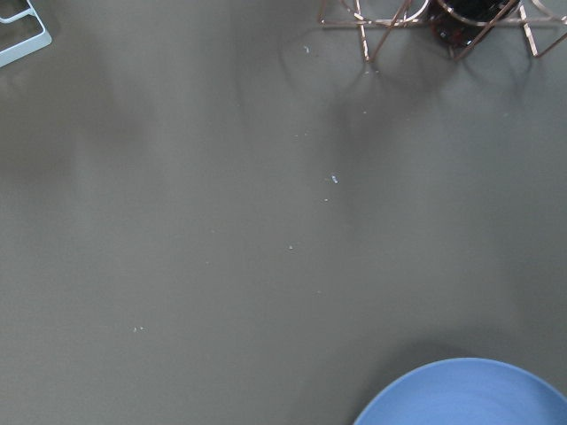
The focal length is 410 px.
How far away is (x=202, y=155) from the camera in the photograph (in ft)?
1.16

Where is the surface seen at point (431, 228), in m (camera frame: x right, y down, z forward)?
(0.129, 0.012, 0.363)

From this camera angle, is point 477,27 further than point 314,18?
No

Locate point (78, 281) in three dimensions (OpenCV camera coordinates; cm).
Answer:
(-16.0, 5.2, 32.0)

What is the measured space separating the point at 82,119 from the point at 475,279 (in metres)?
0.36

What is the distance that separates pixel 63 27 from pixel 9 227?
183 mm

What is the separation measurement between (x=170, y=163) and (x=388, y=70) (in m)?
0.22

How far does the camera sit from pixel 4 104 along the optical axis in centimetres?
34.4

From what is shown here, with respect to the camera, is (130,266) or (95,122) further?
(95,122)

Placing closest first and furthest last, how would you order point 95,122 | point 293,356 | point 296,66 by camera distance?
point 293,356
point 95,122
point 296,66

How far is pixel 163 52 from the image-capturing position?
37.0cm

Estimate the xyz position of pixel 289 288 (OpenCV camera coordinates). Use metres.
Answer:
(0.004, 0.060, 0.337)

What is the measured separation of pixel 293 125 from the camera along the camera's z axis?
1.211ft

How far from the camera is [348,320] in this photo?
0.34 metres

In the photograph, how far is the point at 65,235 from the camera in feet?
1.07

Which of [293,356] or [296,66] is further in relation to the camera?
[296,66]

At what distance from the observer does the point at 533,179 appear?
1.263ft

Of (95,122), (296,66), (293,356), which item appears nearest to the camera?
(293,356)

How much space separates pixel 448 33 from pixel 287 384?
13.61 inches

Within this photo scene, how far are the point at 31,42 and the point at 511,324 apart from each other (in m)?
0.47

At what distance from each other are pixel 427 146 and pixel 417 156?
1.4cm

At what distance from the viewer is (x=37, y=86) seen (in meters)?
0.35

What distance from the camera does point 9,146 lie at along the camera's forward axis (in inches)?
13.26
